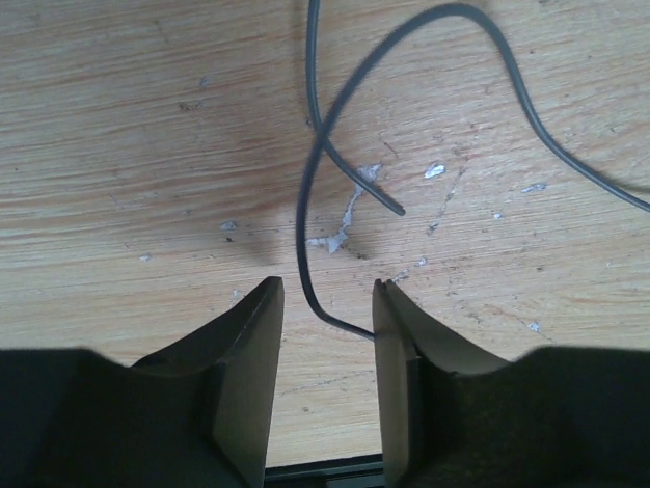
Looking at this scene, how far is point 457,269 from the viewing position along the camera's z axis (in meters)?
0.168

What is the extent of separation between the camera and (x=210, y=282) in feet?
0.539

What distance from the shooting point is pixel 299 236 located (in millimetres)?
152

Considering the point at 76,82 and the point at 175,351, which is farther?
the point at 76,82

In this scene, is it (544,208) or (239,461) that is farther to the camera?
(544,208)

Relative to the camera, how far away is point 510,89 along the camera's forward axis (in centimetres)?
12.3

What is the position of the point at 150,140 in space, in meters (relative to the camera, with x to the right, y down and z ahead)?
(-0.055, -0.032, 0.126)

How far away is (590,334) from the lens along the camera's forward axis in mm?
202

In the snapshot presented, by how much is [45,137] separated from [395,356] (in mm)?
121

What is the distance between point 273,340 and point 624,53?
13.4 centimetres

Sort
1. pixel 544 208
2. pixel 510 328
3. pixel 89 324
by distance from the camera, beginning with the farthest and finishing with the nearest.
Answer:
pixel 510 328
pixel 89 324
pixel 544 208

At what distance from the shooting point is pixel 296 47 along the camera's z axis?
11.2cm

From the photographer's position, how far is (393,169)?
0.452 feet

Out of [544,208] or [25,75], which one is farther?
[544,208]

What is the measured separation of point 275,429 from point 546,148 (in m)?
0.205

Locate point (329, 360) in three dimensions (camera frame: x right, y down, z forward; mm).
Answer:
(2, 58, 202)

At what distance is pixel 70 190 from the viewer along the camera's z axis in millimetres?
135

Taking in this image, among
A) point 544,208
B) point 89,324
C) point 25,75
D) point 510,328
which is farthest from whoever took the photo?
point 510,328

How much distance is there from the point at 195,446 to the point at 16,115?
11.5cm

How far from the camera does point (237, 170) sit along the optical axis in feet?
0.441

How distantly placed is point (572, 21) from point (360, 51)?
0.196ft

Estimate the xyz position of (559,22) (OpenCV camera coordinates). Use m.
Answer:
(0.066, -0.062, 0.112)

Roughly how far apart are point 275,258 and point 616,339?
7.08 inches
